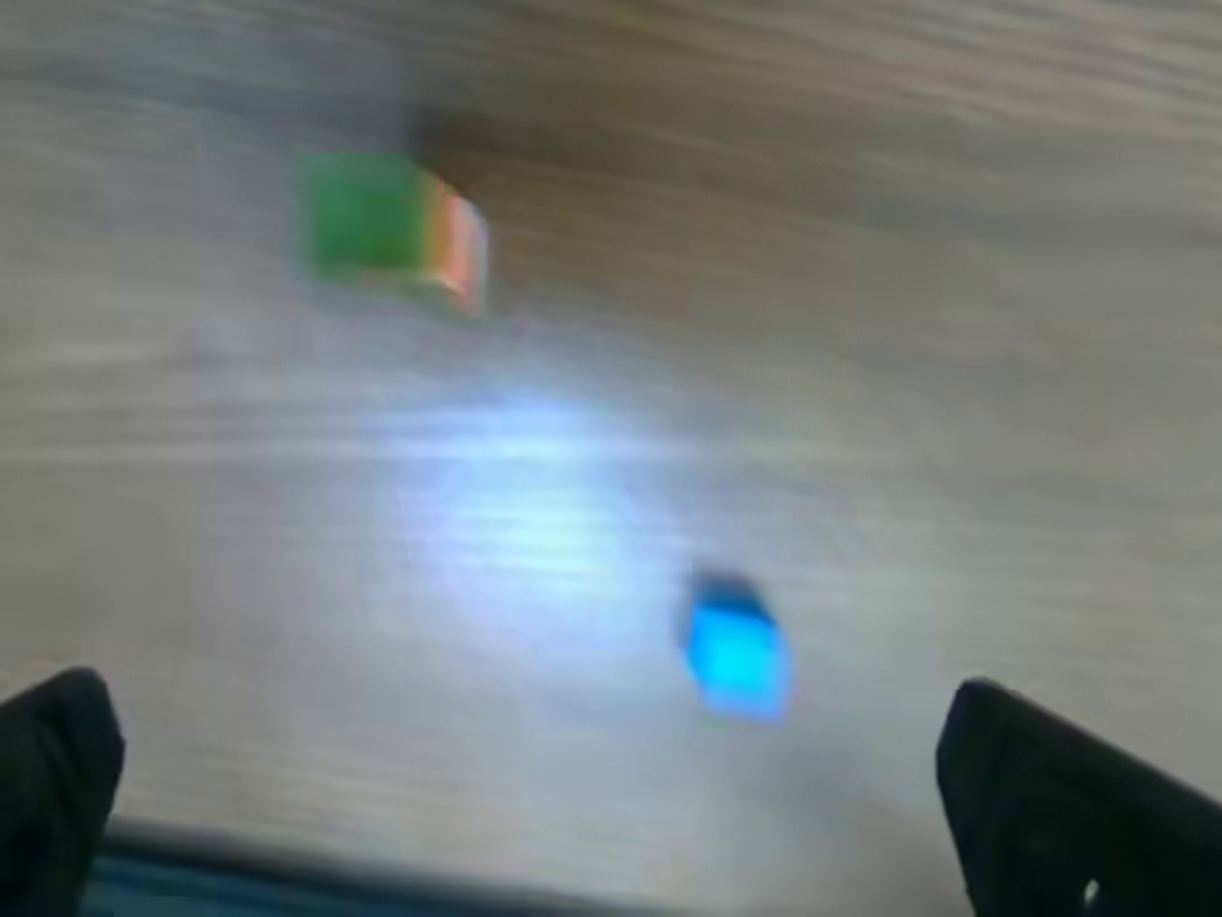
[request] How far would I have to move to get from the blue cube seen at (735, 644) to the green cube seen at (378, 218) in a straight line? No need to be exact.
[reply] approximately 19 centimeters
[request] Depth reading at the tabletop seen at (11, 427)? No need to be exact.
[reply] approximately 31 centimeters
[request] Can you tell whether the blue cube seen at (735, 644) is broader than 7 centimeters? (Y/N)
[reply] N
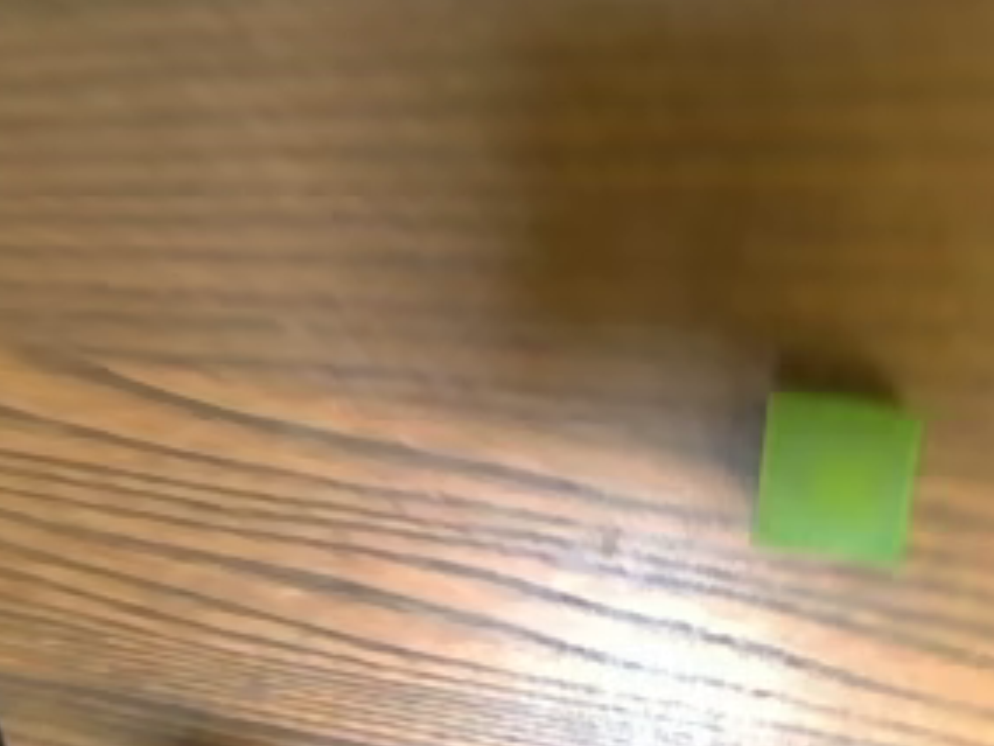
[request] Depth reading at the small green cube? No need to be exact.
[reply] approximately 20 centimeters
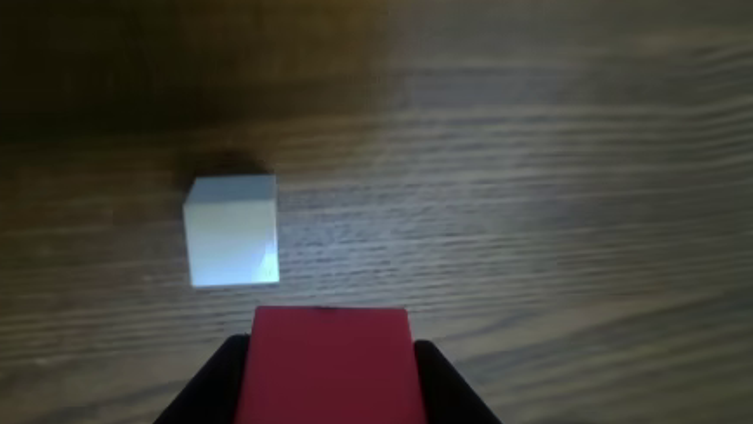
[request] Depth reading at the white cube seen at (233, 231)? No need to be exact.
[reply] approximately 16 centimeters
